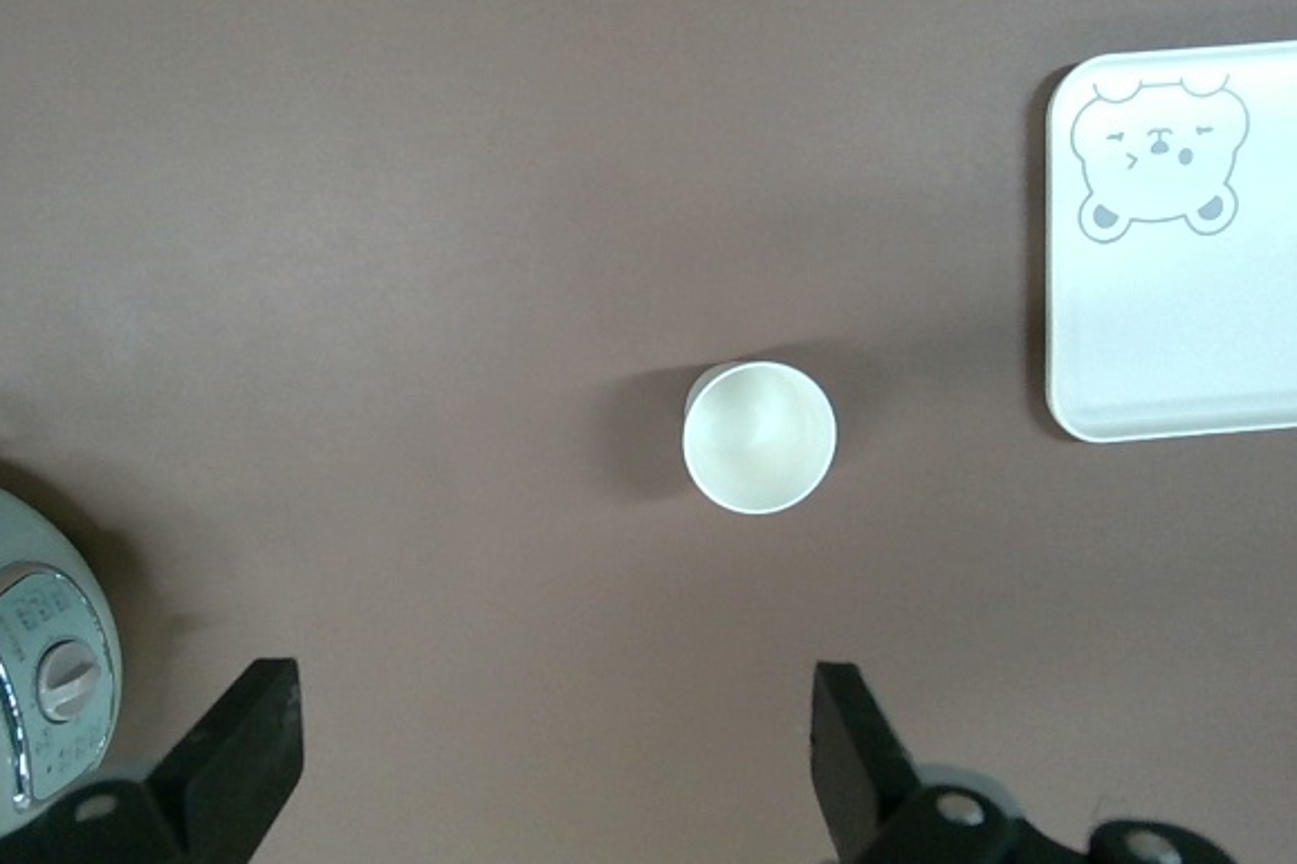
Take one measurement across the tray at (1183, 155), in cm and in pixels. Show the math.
Actual size ≈ 22.2 cm
Edge pixels: (1184, 50), (1184, 434)
Size in the image = 434 − 50 = 384 px
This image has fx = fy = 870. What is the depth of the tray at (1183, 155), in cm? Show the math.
Depth = focal length × actual size ÷ size in the image = 870 × 22.2 ÷ 384 = 50.3 cm
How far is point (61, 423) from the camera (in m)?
0.512
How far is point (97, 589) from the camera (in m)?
0.504
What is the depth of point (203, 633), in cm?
53.3
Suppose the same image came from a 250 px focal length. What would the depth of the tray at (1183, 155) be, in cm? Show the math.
Depth = focal length × actual size ÷ size in the image = 250 × 22.2 ÷ 384 = 14.5 cm
